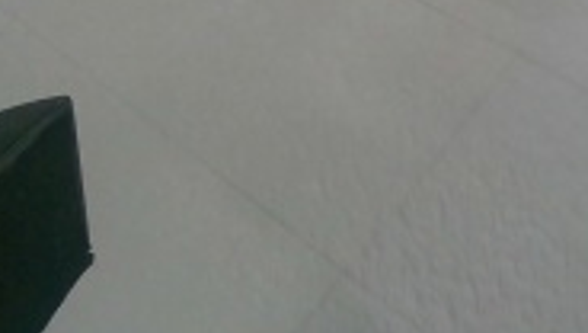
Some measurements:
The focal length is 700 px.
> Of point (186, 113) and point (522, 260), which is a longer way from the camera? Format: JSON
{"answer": "point (186, 113)"}
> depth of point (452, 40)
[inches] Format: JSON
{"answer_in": 9.1}
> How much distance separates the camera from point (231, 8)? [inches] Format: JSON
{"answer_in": 10.0}
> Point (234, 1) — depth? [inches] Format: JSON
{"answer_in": 10.1}
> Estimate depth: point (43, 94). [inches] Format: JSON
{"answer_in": 9.9}
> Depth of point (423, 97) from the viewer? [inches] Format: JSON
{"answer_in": 8.8}
